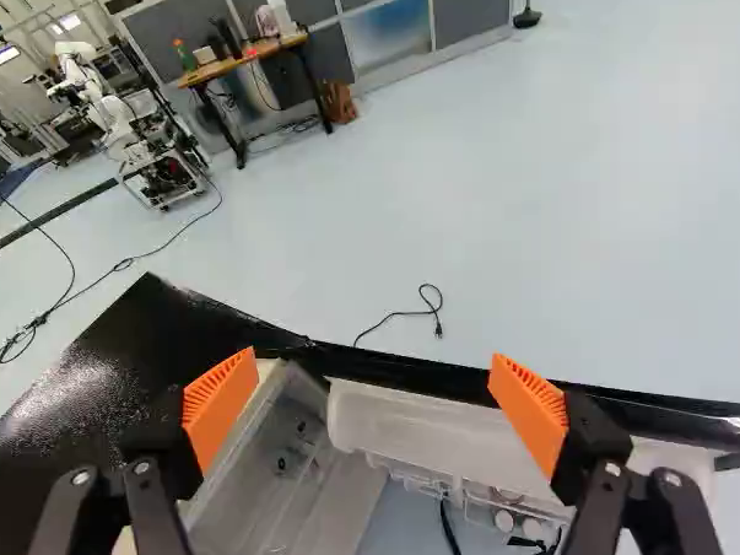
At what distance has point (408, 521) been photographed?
84.4 cm

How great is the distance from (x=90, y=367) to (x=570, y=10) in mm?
5174

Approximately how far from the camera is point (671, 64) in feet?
6.908

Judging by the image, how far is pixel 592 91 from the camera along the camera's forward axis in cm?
213.7

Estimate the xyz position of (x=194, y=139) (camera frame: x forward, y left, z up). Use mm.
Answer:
(2998, 1731, 1359)

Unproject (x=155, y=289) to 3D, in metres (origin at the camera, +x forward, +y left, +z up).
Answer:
(0.524, 0.378, -0.022)

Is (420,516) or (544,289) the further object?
(544,289)

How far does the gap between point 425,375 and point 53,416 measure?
528 millimetres

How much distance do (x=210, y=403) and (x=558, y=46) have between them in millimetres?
3977

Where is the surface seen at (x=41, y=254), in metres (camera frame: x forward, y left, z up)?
(2.712, 3.033, 0.209)

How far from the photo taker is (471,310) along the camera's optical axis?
4.147ft

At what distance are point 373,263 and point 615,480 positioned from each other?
1509 millimetres

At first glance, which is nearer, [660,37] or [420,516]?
[420,516]

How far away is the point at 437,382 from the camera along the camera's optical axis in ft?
1.024

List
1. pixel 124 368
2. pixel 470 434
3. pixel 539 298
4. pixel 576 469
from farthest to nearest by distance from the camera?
pixel 539 298 > pixel 124 368 > pixel 470 434 > pixel 576 469

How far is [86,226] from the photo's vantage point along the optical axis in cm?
286.6

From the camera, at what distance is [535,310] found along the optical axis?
118.9cm

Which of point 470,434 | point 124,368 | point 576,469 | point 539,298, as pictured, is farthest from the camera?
point 539,298

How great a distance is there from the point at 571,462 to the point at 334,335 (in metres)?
1.291

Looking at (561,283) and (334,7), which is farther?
(334,7)

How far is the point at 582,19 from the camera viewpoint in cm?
313.6

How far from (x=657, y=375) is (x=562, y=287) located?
0.430m

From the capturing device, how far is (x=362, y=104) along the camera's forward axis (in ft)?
10.045
